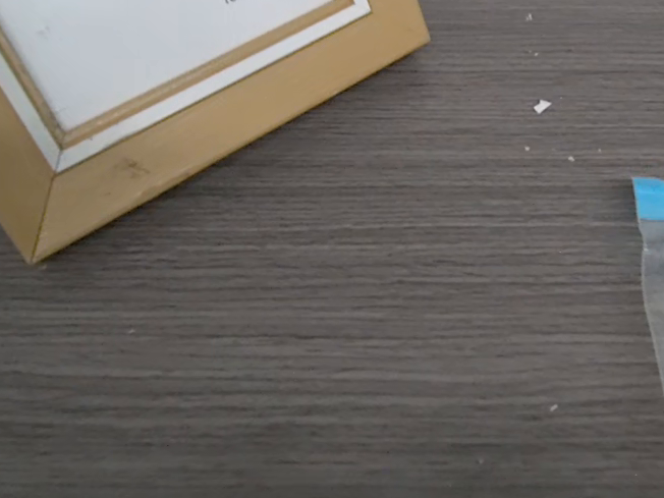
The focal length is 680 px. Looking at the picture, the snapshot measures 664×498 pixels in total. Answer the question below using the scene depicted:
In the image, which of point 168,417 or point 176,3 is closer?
point 168,417

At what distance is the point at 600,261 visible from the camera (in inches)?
7.13

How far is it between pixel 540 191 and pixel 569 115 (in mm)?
35

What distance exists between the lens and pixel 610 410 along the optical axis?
15.7 cm

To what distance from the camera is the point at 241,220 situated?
21.0 cm

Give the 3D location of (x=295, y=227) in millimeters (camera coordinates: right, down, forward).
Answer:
(-9, -6, 205)

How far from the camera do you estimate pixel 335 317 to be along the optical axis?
184mm

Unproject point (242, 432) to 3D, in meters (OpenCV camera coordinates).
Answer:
(-0.019, 0.040, 0.168)

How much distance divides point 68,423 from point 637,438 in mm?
134

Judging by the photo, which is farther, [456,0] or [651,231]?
[456,0]

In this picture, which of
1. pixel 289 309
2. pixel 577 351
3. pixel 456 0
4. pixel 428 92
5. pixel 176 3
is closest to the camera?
pixel 577 351

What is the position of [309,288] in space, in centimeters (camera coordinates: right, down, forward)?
(-0.4, 1.0, 19.2)

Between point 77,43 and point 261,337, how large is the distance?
93 millimetres

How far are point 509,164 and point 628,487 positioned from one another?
0.099 meters

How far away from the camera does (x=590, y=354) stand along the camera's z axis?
6.52 inches

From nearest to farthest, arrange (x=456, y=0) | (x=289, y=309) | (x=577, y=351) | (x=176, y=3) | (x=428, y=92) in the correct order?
(x=577, y=351) < (x=289, y=309) < (x=176, y=3) < (x=428, y=92) < (x=456, y=0)

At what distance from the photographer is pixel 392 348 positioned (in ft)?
0.577

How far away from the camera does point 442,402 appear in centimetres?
16.5

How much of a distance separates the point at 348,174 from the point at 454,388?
0.077m

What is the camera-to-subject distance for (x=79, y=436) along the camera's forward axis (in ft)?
0.573

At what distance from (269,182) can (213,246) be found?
0.088 feet

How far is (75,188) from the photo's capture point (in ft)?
0.683

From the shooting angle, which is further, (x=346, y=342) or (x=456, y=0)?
(x=456, y=0)
